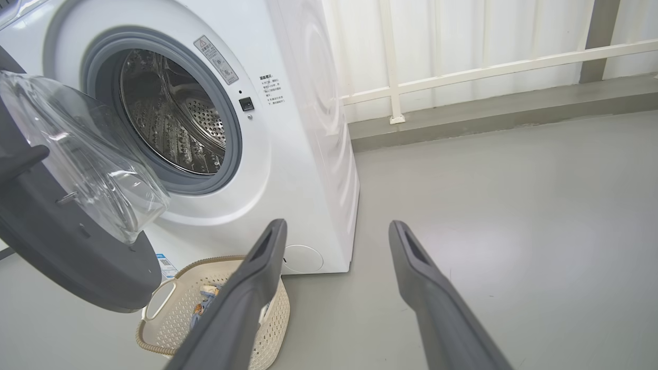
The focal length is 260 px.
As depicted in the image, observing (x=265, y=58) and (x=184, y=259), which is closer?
(x=265, y=58)

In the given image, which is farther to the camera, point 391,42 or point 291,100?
point 391,42

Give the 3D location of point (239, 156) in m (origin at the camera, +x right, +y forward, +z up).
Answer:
(-0.170, 0.496, 0.054)

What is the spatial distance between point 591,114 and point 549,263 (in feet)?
2.53

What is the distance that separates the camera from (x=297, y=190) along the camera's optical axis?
1.619ft

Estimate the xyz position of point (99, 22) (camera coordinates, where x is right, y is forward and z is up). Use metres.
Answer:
(-0.355, 0.387, 0.252)

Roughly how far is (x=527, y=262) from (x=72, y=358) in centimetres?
107.3

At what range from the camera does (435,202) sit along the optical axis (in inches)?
30.06

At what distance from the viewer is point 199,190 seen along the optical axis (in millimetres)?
557

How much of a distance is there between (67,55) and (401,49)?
1.01 m

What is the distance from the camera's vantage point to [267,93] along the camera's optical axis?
39.8 centimetres

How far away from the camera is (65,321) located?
2.390ft

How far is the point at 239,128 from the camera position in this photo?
46.0cm

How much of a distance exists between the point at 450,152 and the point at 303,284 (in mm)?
718

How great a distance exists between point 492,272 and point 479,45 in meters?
0.87

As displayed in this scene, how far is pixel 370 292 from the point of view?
22.52 inches

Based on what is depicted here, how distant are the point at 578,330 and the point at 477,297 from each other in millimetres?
152

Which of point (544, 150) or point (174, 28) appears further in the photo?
point (544, 150)

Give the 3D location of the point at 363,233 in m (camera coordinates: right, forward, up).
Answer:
(0.095, 0.733, -0.136)

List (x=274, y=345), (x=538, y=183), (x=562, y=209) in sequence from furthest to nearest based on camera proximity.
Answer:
(x=538, y=183) > (x=562, y=209) > (x=274, y=345)

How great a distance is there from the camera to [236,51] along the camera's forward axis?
0.37 meters

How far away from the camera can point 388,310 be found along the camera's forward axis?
525 mm

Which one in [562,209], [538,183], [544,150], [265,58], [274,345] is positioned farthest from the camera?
[544,150]
